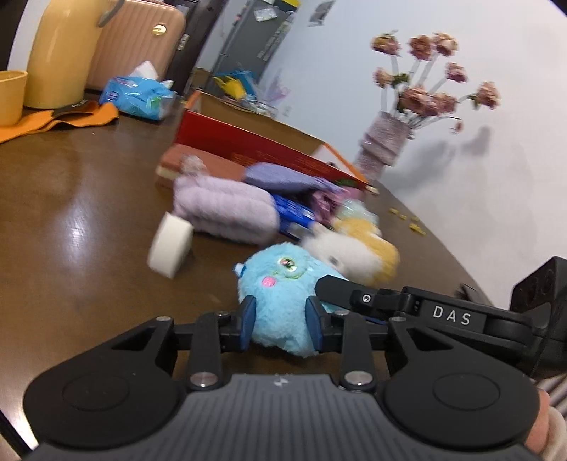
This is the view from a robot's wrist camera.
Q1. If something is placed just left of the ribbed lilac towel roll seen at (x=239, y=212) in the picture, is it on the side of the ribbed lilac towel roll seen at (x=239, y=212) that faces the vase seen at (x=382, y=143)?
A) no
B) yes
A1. A)

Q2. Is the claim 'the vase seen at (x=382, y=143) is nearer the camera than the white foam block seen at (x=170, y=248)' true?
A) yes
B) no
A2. B)

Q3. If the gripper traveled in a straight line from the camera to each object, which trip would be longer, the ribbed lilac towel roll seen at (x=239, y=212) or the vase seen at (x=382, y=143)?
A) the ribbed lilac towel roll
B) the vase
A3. B)

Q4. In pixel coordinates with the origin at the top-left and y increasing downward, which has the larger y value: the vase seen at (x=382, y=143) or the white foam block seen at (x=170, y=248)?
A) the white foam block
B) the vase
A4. A)

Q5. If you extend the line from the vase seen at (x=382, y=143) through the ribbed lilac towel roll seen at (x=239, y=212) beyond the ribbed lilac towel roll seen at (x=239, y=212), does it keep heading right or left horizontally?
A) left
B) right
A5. A)

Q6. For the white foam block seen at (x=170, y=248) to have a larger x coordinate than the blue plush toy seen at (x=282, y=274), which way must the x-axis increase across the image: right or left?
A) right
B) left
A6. B)

